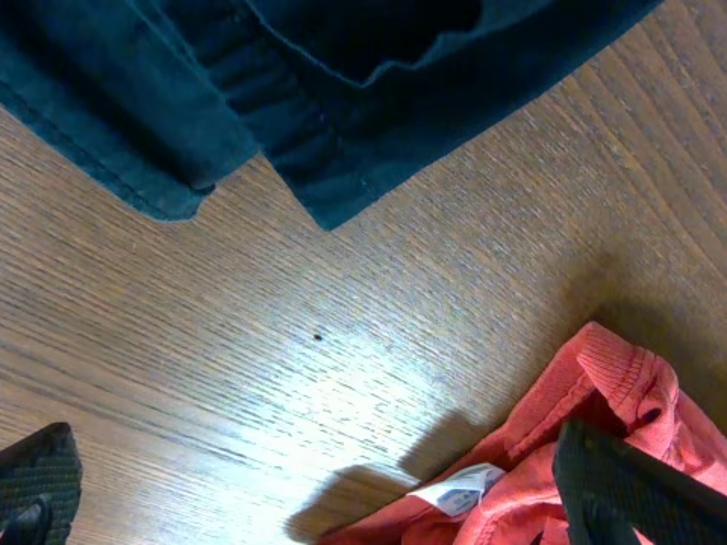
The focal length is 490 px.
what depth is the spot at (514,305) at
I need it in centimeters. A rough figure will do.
17

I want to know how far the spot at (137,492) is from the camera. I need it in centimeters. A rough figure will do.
18

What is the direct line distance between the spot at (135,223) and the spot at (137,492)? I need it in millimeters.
114

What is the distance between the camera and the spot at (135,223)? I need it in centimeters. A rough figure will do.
13

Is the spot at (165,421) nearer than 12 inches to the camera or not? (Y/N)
Y

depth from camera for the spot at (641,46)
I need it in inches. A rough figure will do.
5

